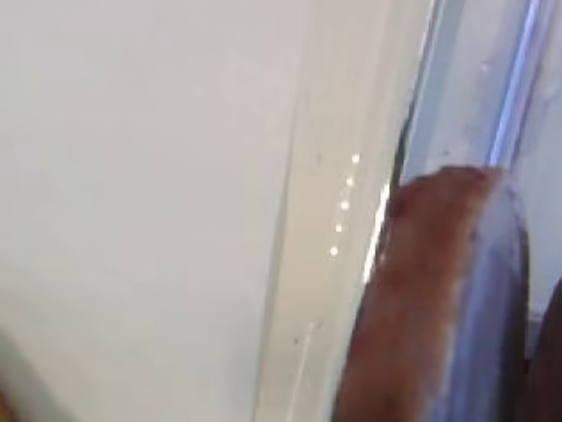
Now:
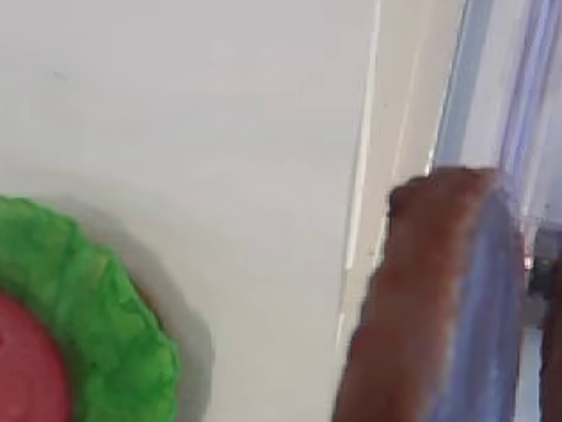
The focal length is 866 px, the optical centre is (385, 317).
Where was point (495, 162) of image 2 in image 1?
hidden
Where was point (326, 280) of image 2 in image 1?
[237, 374]
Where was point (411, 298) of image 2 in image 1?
moved
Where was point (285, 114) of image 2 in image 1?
[185, 164]
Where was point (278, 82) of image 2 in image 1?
[176, 122]
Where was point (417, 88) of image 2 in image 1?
[358, 137]
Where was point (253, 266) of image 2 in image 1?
[142, 354]
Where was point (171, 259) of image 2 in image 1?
[33, 343]
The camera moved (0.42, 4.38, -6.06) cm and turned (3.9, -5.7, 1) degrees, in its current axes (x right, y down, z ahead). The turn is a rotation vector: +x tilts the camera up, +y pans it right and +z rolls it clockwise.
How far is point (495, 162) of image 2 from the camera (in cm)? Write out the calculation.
Match in image 1: hidden, so can't triangulate
Depth ~ 28.6 cm
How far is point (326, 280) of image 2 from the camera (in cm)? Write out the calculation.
Match in image 1: (237, 374)
Lens distortion: small
Without the rotation = (237, 374) rotated by (-3.9, 5.7, -1) degrees = (325, 434)
Shift in y = 434 - 280 = 154 px
Pixels from centre = 434 - 317 = 117 px
Depth = (focal length * move down - pixels from centre * move ahead) / shift = (866 * 4.38 - 117 * (-6.06)) / 154 = (3793.08 - (-709.02)) / 154 = 4502.1 / 154 = 29.2 cm
